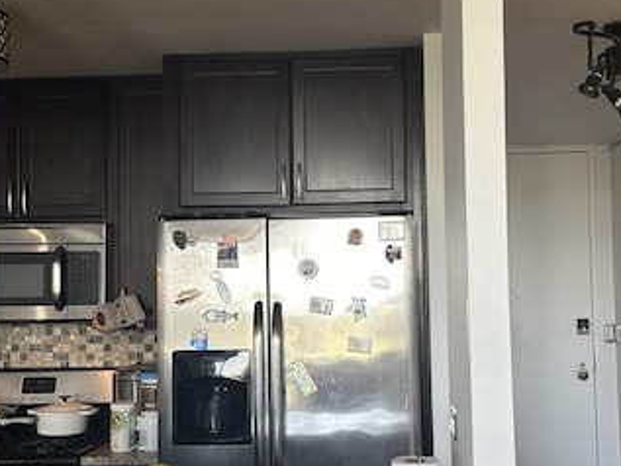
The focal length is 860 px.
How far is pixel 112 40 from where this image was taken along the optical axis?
121 inches

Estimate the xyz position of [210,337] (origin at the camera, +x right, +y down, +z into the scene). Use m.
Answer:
(-0.36, 0.38, 3.08)

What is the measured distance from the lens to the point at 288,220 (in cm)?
309

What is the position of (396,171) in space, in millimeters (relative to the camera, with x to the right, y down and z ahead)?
(318, -227, 3167)

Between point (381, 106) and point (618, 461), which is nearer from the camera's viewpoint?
point (381, 106)

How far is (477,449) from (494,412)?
0.24 feet

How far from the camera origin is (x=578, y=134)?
4.96 m

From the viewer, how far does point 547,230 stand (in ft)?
17.6

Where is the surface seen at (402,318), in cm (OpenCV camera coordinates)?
(33, 30, 303)

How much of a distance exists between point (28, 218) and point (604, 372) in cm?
356

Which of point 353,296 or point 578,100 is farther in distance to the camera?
point 578,100

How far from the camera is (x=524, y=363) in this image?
5.34 m

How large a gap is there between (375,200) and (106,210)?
117 centimetres

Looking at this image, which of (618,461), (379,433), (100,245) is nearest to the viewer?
(379,433)

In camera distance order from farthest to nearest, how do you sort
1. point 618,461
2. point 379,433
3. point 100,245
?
point 618,461 → point 100,245 → point 379,433

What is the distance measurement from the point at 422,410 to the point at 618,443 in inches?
110

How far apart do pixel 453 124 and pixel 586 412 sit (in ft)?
13.3

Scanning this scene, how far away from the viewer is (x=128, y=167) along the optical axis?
3613 mm

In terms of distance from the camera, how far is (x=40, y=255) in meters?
3.58

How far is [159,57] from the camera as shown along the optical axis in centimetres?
330

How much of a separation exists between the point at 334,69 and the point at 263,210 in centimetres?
59

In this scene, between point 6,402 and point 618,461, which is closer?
point 6,402

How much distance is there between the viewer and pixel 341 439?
301 centimetres
